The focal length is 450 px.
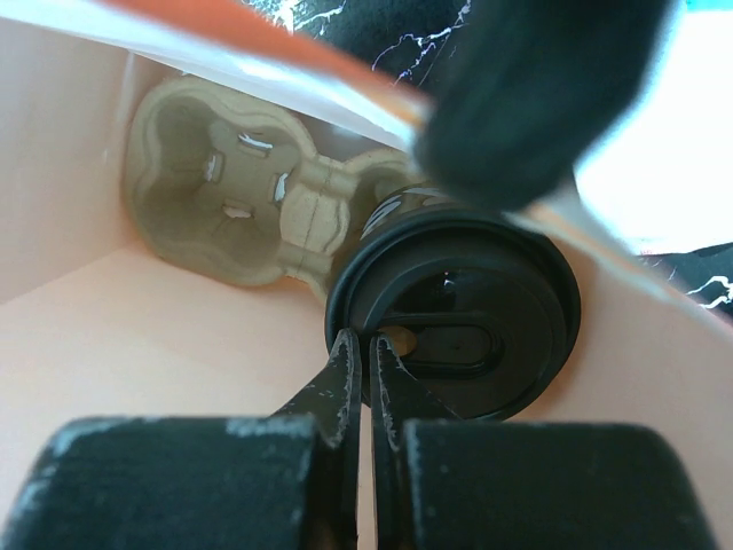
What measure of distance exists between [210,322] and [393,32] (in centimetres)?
19.0

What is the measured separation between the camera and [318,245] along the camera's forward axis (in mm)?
262

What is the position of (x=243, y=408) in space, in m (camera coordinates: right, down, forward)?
(-0.060, 0.061, 0.212)

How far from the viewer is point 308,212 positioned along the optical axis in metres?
0.256

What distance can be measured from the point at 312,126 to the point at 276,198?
5.2cm

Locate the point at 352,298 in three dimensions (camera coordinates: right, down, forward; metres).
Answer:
(-0.006, 0.006, 0.149)

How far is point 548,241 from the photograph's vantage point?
0.478ft

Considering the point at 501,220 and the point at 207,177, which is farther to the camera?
the point at 207,177

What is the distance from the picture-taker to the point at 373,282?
144mm

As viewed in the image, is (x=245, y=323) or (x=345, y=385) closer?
(x=345, y=385)

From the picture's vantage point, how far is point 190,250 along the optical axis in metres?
0.267

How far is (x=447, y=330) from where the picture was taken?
5.95 inches

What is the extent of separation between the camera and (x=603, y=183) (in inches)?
9.81

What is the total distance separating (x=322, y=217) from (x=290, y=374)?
0.292 feet

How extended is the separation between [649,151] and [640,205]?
0.095 ft

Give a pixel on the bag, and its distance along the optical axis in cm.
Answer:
[116,332], 21.8 cm

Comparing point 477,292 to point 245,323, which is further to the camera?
point 245,323

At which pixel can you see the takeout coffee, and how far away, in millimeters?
(458,311), 148 millimeters

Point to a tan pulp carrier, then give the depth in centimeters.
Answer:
(230,172), 28.5 centimeters

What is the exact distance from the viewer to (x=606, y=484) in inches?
1.21
